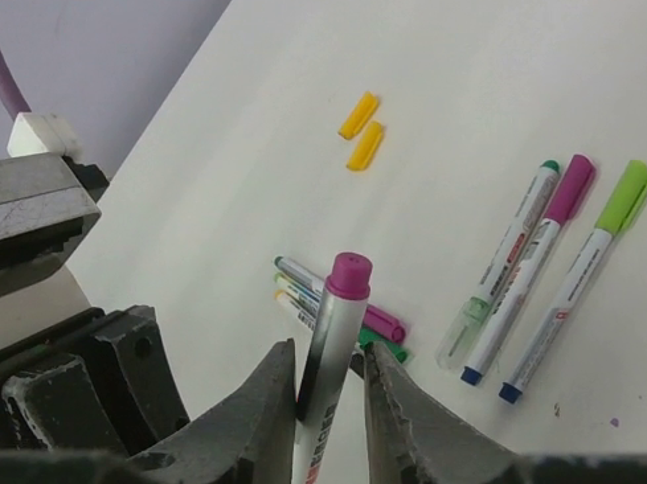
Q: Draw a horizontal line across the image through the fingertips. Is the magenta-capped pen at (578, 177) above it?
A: Yes.
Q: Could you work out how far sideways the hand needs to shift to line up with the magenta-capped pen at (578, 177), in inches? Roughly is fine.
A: Probably 5 inches to the right.
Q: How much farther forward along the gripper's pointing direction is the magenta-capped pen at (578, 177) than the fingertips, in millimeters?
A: Roughly 161 millimeters ahead of the tips.
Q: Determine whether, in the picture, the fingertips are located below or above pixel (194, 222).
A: The fingertips appear below pixel (194, 222) in the picture.
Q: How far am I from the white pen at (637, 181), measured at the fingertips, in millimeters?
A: approx 219 millimeters
